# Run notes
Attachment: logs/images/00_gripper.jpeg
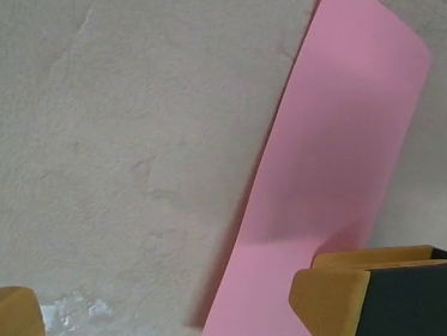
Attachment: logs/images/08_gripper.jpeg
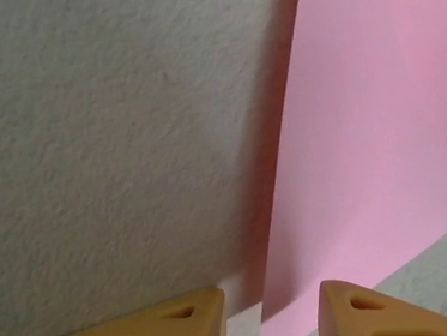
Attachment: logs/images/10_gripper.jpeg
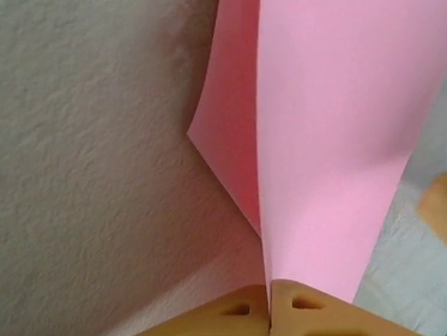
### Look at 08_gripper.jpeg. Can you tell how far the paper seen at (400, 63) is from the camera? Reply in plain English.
Looking through the camera, the paper seen at (400, 63) is about 100 mm away.

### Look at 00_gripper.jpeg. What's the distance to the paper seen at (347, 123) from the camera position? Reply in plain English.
Looking through the camera, the paper seen at (347, 123) is about 258 mm away.

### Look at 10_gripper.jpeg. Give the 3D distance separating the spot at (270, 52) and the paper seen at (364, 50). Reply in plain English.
A string stretched from the spot at (270, 52) to the paper seen at (364, 50) would measure 35 mm.

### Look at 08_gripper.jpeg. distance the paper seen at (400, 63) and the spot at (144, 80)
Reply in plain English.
A straight line from the paper seen at (400, 63) to the spot at (144, 80) would be 64 mm long.

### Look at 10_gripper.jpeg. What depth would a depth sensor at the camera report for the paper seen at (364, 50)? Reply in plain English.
The distance between the lens and the paper seen at (364, 50) is 109 mm.

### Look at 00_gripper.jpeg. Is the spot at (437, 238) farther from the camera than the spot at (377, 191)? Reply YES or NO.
YES

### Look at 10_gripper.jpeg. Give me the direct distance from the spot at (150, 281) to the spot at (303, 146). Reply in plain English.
Between the spot at (150, 281) and the spot at (303, 146), the distance is 45 mm.

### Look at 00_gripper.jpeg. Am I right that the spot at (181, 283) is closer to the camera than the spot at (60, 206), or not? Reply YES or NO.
NO

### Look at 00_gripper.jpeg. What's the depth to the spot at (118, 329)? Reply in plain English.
The image puts the spot at (118, 329) at a depth of 192 mm.

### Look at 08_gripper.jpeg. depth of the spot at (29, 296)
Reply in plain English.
From the look of it, the spot at (29, 296) is 67 mm from the camera.

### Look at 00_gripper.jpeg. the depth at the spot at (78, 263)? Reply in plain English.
The spot at (78, 263) sits 180 mm from the camera.

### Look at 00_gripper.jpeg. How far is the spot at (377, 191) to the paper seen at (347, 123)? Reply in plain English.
The spot at (377, 191) and the paper seen at (347, 123) sit about 51 mm from each other.

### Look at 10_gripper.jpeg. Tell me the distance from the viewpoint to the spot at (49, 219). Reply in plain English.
The camera's distance to the spot at (49, 219) comes out to 72 mm.

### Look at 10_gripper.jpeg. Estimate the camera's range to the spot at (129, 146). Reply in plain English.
Seen from the camera, the spot at (129, 146) lies at a depth of 76 mm.

